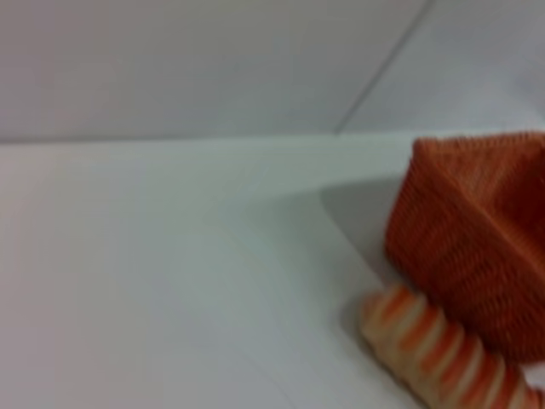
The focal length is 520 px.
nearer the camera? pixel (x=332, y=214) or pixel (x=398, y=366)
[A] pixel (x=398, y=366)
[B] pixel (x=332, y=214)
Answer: [A]
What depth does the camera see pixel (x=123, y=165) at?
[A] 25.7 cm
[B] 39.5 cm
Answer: [B]
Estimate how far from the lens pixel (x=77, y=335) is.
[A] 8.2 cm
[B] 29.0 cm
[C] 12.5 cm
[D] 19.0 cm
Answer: [B]
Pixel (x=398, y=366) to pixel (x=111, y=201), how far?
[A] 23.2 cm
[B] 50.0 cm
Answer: [A]
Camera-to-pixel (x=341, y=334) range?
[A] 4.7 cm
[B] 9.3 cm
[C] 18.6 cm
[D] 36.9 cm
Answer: [D]
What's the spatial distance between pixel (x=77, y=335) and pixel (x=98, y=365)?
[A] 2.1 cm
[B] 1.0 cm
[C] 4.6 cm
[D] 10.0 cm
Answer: [A]
